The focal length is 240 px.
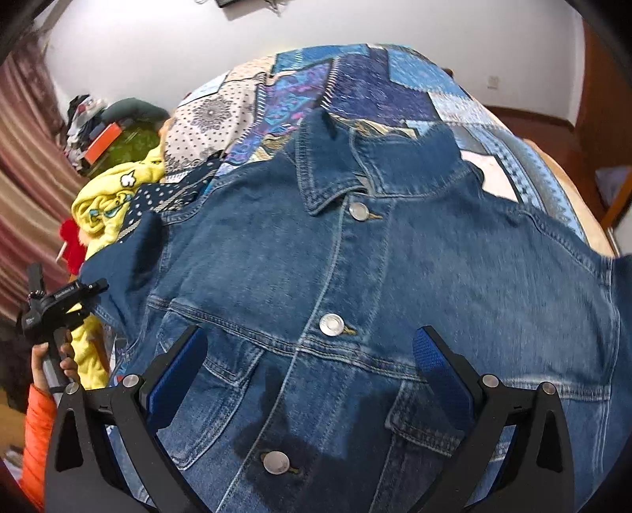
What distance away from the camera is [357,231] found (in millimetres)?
200

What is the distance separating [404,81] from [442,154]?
0.360m

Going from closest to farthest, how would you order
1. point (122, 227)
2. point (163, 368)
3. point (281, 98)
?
point (163, 368) → point (122, 227) → point (281, 98)

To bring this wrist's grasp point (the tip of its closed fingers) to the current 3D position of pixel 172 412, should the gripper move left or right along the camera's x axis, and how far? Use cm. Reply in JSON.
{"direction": "left", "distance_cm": 5.1}

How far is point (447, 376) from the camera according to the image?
0.243 ft

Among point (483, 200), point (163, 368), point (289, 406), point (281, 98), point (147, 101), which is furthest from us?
point (147, 101)

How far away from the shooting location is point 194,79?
106.7cm

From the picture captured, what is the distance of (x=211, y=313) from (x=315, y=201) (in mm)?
136

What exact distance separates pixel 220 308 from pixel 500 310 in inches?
8.93

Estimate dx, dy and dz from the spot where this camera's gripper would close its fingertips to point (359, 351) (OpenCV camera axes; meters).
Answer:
(0.033, 0.023, 0.020)

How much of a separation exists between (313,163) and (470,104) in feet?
1.411

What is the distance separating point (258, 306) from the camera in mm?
191

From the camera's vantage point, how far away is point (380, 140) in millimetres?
224

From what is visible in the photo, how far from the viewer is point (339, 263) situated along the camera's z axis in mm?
190

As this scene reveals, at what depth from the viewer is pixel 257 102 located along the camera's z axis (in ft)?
1.541

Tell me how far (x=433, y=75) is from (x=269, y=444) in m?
0.730

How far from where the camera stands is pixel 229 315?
0.193 metres

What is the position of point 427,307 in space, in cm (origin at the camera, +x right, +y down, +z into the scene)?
(8.4, 3.3, 15.4)

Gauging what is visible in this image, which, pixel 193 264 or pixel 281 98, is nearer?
pixel 193 264

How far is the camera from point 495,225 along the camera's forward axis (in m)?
0.167

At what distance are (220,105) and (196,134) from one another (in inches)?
3.59

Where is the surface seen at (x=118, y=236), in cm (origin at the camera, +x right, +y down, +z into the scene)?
(-35.5, -4.6, 35.4)

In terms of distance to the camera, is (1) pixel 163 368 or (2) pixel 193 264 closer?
(1) pixel 163 368

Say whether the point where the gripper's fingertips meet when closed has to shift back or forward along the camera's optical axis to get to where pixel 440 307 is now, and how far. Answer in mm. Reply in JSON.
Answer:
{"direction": "forward", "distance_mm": 23}

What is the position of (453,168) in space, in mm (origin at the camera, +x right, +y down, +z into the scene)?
(133, -85, 182)

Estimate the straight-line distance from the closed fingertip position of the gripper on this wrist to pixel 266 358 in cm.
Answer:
5.9

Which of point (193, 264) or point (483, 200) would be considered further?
point (193, 264)
